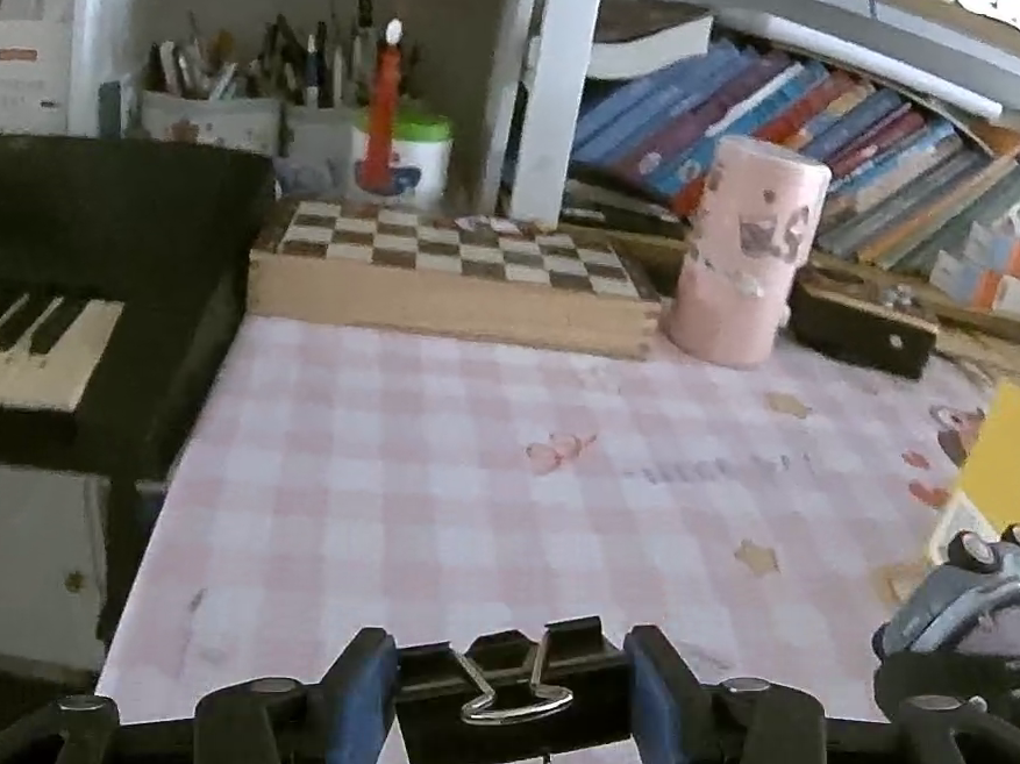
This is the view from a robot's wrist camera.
- breadth of the tall pink cylinder seen at column 761, row 204: 81 mm
- max dimension of the wooden chessboard box seen at column 328, row 262: 282 mm
- the tall pink cylinder seen at column 761, row 204 to the wooden chessboard box seen at column 328, row 262 dist: 302 mm
- the wooden chessboard box seen at column 328, row 262 depth: 561 mm
